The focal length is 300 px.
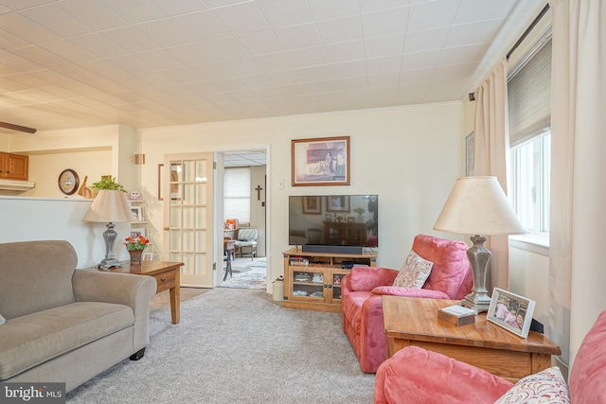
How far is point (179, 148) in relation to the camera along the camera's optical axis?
4.77 meters

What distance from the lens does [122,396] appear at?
6.19 feet

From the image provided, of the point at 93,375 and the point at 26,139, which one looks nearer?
the point at 93,375

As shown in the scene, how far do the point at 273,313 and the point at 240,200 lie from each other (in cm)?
500

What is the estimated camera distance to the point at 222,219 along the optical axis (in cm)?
489

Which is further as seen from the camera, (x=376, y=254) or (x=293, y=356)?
(x=376, y=254)

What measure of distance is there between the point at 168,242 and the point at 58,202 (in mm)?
2093

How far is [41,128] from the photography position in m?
4.81

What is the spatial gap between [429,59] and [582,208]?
1.91 m

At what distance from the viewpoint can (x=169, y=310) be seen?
3.52 metres

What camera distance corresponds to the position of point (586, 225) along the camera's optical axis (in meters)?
1.26

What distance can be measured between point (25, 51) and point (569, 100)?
376cm

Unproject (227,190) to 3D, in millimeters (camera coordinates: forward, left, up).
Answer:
(8164, 2023, 305)

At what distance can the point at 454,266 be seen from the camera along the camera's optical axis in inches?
91.2

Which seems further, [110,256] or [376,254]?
[376,254]

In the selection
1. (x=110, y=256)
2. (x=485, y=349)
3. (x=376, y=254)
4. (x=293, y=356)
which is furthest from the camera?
(x=376, y=254)

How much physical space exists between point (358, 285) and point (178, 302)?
1828mm

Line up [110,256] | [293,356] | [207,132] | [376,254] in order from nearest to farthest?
[293,356] → [110,256] → [376,254] → [207,132]

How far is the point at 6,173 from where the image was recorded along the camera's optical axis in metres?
5.09

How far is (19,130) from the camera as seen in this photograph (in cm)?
439

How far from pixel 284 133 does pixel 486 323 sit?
339 centimetres

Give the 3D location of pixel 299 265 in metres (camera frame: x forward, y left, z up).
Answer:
(3.68, 0.04, -0.77)

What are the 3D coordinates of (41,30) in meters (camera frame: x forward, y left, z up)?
(2.21, 1.91, 1.25)
